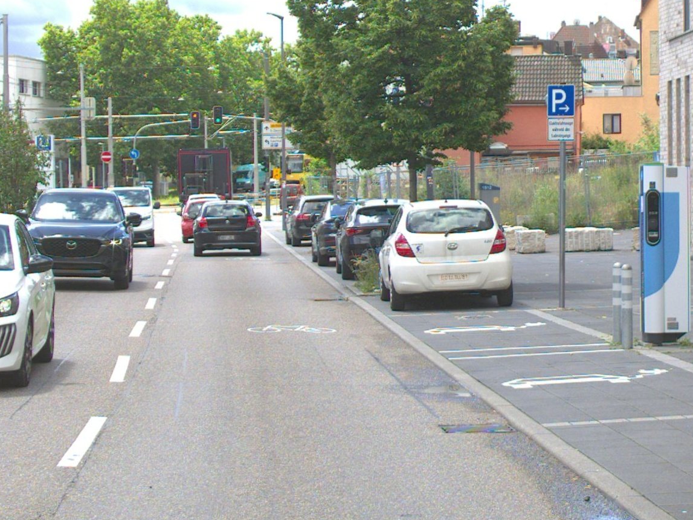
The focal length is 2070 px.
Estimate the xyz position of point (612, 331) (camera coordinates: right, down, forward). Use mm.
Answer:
(2989, 802, 23169)

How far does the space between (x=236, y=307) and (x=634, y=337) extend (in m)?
9.35

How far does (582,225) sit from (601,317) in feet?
99.9

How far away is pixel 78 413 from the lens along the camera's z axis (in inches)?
606

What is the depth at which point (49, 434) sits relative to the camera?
14000mm

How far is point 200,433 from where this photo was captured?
556 inches

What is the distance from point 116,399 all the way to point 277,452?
3.76 m

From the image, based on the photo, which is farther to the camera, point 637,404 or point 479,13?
point 479,13

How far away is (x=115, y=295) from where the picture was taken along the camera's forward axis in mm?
31949

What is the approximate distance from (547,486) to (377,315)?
16182mm

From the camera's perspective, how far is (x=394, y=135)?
33.0 meters

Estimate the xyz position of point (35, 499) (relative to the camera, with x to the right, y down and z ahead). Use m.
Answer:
(-1.64, 1.26, 11.04)

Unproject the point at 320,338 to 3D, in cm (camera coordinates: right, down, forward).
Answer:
(-30, 89, 2340)

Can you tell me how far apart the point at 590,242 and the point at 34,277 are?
98.1ft

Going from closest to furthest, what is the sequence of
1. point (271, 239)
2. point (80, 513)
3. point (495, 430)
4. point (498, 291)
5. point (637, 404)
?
point (80, 513) → point (495, 430) → point (637, 404) → point (498, 291) → point (271, 239)

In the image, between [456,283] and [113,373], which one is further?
[456,283]

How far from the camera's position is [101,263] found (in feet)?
112

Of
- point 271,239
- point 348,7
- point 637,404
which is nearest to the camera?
point 637,404

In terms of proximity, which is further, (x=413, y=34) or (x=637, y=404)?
(x=413, y=34)

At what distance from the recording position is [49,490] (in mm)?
11454

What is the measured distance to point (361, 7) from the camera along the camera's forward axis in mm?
34369

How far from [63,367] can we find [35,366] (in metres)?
2.08

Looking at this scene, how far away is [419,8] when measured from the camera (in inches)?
1275
